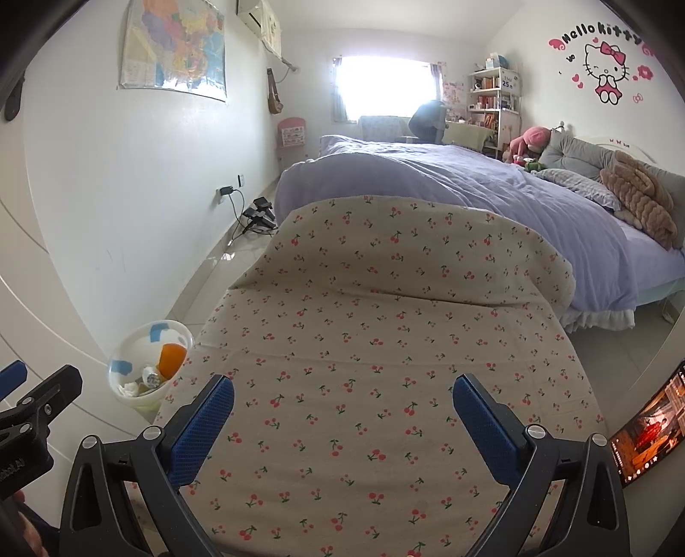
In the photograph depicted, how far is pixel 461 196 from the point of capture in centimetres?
39.9

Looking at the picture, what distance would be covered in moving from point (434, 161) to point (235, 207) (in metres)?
1.195

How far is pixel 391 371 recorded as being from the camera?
308 millimetres

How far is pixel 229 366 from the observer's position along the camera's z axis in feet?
1.049

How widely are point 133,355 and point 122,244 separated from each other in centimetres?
41.5

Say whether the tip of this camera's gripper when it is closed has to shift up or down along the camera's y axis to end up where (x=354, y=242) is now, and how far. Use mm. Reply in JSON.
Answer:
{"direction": "up", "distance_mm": 121}

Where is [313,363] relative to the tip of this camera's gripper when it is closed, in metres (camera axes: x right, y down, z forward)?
(-0.040, 0.041, 0.195)

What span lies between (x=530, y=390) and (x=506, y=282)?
186 millimetres

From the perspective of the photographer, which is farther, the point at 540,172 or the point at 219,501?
the point at 540,172

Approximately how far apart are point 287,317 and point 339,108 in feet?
9.842

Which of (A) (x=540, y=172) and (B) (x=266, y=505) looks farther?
(A) (x=540, y=172)

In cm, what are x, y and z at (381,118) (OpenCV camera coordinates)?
(38.6, -187.8, 222.9)

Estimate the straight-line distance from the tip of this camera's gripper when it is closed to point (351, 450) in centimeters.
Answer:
15.1

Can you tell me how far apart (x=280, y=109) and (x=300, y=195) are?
266.0cm

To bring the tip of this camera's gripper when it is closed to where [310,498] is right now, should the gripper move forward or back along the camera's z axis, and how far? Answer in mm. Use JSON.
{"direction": "forward", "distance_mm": 63}

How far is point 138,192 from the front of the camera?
2.007 ft

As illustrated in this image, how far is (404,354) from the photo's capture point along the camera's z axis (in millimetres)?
328

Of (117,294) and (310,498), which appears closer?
(310,498)

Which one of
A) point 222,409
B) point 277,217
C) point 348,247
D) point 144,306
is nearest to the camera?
point 222,409

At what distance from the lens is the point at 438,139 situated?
1867mm

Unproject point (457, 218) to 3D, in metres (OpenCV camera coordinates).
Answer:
(0.167, -0.122, 0.350)

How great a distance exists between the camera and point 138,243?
0.645m

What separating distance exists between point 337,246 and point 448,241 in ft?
0.535

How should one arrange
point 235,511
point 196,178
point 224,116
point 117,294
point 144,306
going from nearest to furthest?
point 235,511 → point 117,294 → point 144,306 → point 196,178 → point 224,116

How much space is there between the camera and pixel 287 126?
8.170ft

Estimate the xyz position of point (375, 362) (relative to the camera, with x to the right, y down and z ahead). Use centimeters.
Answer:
(3.9, 7.6, 32.1)

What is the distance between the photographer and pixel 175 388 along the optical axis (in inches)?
11.23
